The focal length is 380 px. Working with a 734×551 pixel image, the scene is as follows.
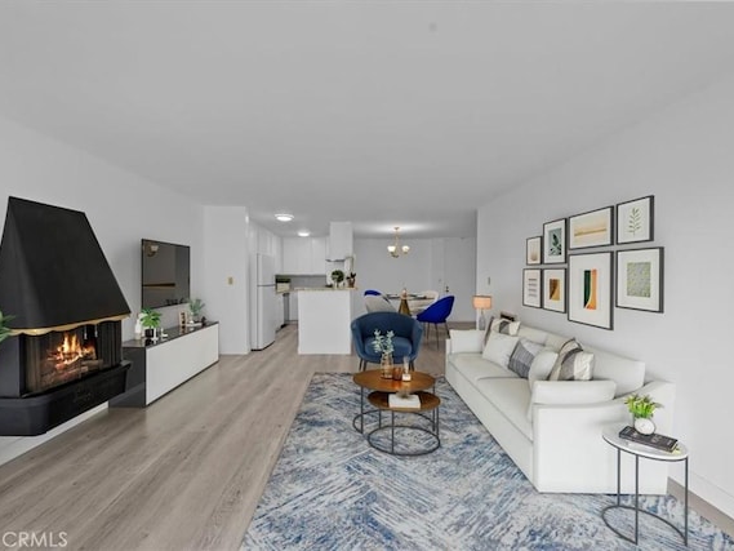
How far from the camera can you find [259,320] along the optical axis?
6.54m

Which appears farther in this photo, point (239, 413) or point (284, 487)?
point (239, 413)

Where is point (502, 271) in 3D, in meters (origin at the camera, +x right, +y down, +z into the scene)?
(1.86, -0.05, 5.28)

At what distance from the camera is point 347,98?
2330mm

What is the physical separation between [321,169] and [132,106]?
1749 mm

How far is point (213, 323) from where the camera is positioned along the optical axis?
17.9ft

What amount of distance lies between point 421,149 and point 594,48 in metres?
1.56

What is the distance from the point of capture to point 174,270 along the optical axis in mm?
4831

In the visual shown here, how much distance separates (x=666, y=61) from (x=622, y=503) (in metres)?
2.39

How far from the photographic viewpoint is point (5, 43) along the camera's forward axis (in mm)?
1788

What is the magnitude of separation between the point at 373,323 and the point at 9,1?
4.22 metres

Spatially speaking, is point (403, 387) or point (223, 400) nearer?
point (403, 387)

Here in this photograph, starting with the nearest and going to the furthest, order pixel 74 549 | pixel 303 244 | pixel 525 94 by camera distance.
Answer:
pixel 74 549 → pixel 525 94 → pixel 303 244

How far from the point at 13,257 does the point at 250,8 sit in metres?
2.13

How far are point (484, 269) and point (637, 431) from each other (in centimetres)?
414

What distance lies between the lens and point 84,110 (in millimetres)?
2506

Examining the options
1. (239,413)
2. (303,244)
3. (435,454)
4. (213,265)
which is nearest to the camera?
(435,454)

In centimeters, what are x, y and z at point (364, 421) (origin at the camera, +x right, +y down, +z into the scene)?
(-2, 129, 341)

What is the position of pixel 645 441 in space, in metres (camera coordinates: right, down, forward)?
(1.41, 0.84, 1.95)

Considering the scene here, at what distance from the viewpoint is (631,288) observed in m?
2.72

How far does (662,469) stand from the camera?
226cm

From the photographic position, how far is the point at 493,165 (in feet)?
12.4

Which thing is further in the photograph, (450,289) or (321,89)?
(450,289)
